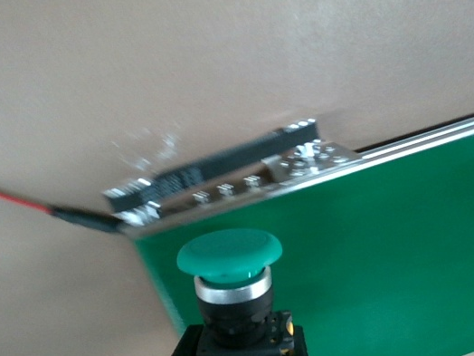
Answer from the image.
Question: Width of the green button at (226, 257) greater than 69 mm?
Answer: No

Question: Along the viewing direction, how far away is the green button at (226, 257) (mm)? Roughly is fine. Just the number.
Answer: 125

